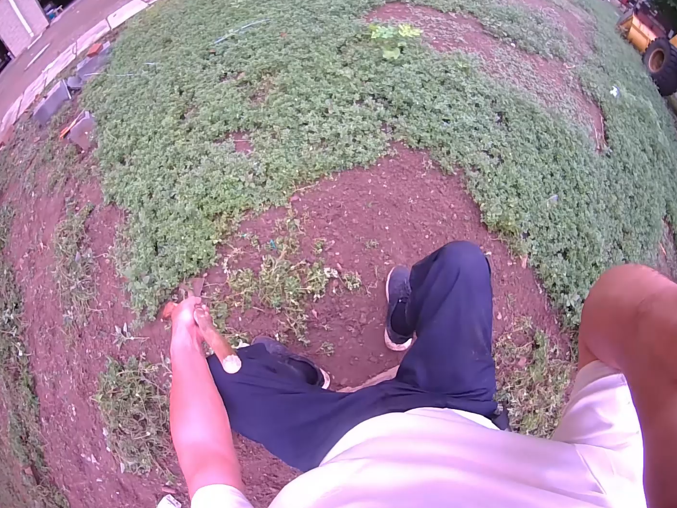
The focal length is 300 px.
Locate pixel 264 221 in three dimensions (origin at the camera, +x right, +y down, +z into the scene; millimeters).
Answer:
(-278, -122, 1085)

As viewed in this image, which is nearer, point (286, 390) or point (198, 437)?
point (198, 437)

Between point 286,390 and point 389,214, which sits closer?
point 286,390

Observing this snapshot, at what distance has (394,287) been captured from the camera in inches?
36.53

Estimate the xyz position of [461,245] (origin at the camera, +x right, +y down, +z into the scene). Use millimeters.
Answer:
(224, -16, 505)

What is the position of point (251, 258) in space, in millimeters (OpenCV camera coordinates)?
(-309, 16, 1021)

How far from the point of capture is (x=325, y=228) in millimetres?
1064

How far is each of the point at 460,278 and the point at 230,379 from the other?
429mm

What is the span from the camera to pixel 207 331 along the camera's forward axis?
0.401 metres

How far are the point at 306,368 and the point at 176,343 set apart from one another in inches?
17.37

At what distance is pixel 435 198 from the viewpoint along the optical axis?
43.73 inches

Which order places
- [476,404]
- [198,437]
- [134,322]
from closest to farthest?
[198,437]
[476,404]
[134,322]

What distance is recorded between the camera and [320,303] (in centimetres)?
95.0

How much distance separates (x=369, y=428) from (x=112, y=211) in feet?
4.865

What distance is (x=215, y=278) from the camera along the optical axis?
1.009 meters

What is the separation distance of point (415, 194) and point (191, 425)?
1.046 metres

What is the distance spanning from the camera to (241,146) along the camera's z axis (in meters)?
1.231

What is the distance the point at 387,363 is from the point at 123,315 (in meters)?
1.082

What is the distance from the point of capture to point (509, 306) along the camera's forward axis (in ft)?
3.210

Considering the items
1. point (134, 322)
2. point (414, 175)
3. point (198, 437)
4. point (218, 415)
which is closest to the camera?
point (198, 437)

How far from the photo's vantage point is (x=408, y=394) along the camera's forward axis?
51.4 centimetres

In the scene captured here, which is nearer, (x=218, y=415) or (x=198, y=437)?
(x=198, y=437)

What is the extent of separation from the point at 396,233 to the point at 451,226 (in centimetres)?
22.3
